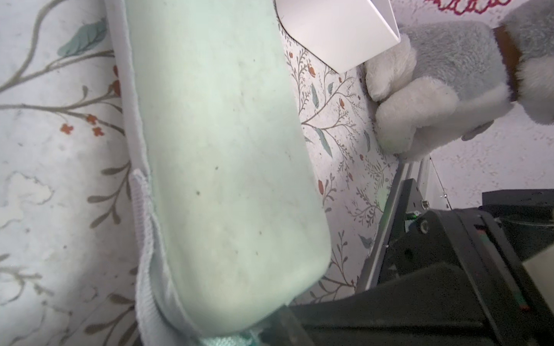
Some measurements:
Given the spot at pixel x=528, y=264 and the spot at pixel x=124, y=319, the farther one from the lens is the spot at pixel x=528, y=264.
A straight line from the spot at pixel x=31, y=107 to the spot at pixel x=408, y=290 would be 15 centimeters long.
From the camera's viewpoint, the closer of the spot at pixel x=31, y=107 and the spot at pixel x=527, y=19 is the spot at pixel x=31, y=107.
